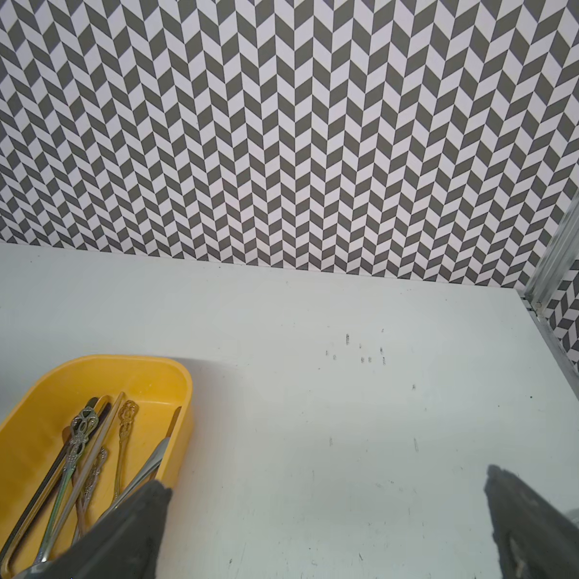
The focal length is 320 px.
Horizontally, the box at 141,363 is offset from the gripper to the left.
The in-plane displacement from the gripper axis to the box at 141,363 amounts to 19 centimetres left and 13 centimetres down.
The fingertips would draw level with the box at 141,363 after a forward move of 23 centimetres.
